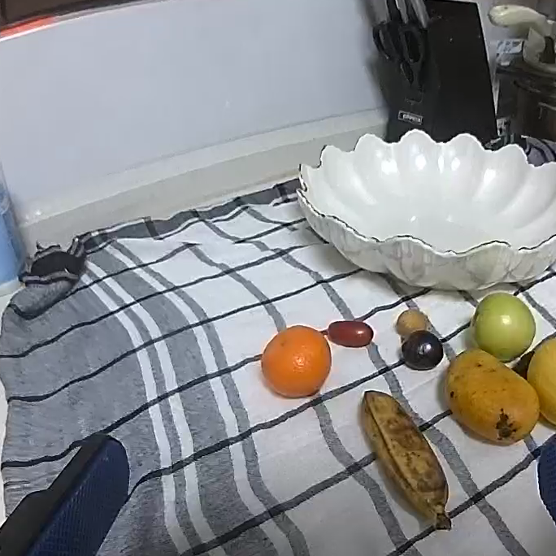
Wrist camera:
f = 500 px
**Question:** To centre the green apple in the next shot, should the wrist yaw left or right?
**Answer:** right

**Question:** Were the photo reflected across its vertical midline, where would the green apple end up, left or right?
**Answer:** left

